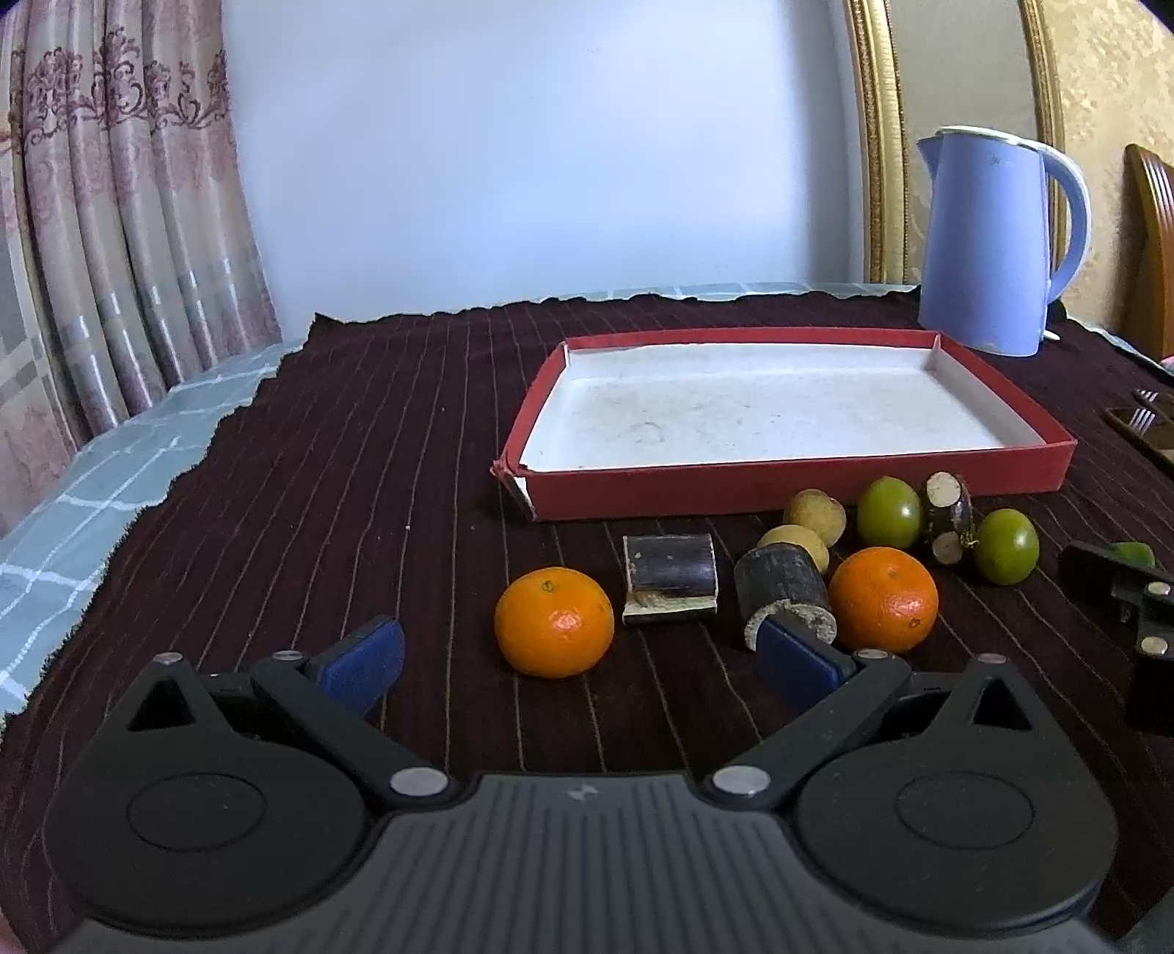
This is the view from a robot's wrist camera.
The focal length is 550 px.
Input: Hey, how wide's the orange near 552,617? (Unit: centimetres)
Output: That'd be about 4.0 cm.
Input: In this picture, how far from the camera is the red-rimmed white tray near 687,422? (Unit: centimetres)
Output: I'd estimate 34.0 cm.
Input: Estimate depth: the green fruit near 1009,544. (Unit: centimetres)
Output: Depth: 17.7 cm.
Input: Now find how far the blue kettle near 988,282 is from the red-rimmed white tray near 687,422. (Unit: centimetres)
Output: About 36.6 cm apart.
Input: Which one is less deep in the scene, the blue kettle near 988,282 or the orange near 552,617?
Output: The orange is nearer.
